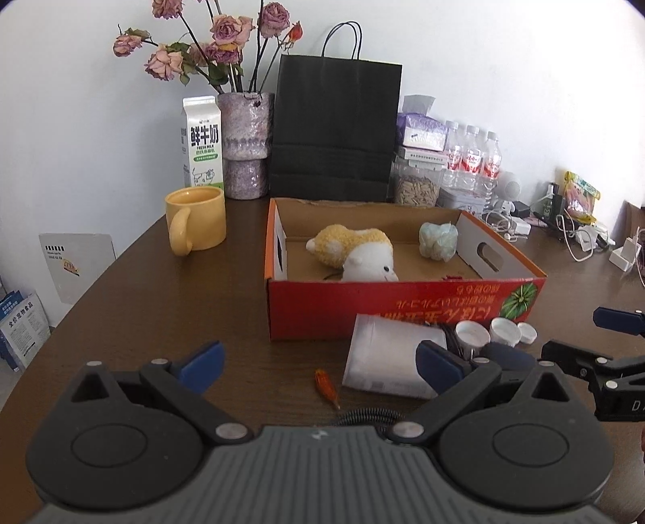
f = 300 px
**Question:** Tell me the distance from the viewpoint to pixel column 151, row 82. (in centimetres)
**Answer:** The depth is 57.8 centimetres.

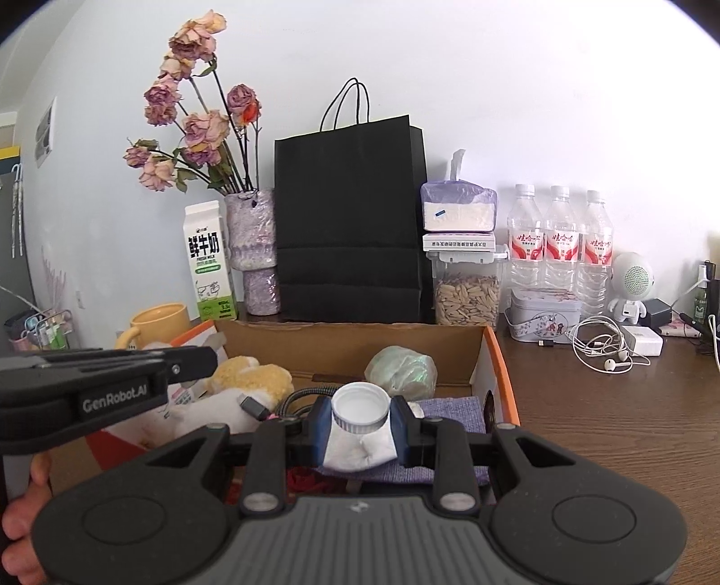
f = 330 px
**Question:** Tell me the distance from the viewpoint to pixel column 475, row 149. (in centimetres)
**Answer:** The depth is 48.5 centimetres.

